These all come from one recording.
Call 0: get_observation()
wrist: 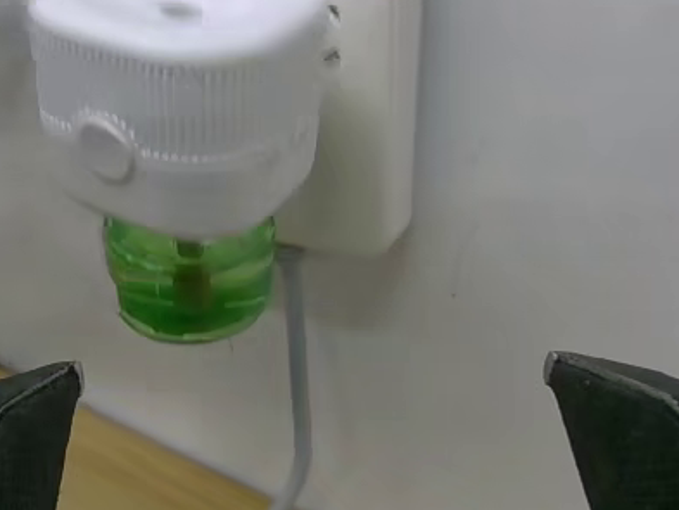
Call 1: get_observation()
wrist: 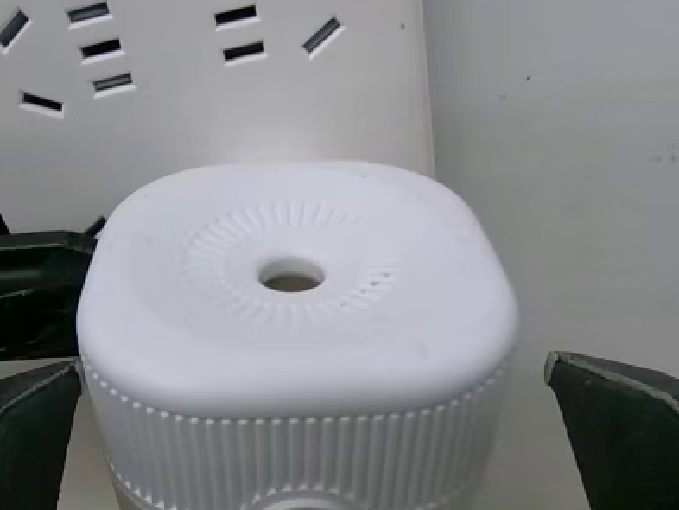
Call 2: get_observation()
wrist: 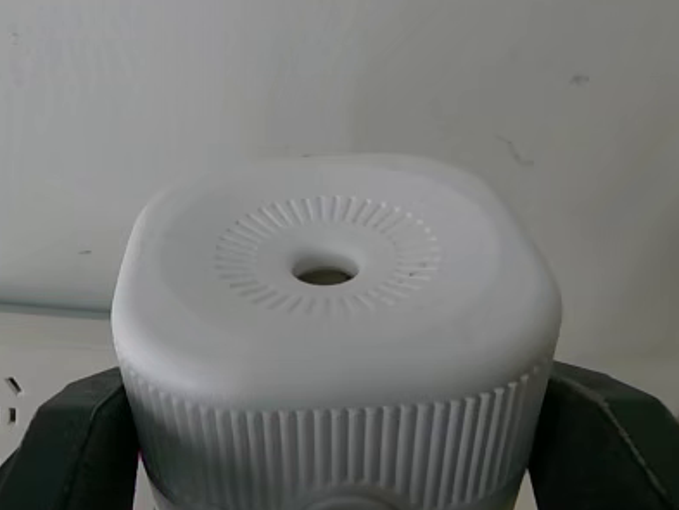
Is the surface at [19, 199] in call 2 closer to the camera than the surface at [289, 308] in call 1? Nope
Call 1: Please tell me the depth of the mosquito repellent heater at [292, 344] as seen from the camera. Approx. 7.7 cm
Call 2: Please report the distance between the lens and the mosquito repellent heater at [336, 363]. Approx. 7.1 cm
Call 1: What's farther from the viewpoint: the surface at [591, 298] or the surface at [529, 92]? The surface at [591, 298]
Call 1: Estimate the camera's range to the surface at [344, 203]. Approx. 10.6 cm
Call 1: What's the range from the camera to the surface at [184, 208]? Approx. 10.5 cm
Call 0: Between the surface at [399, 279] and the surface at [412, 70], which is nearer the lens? The surface at [412, 70]
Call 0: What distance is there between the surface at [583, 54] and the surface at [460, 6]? Approx. 3.1 cm
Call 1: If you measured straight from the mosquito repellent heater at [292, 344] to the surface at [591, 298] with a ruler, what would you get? Approx. 10.9 cm
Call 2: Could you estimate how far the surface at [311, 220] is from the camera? Approx. 9.9 cm
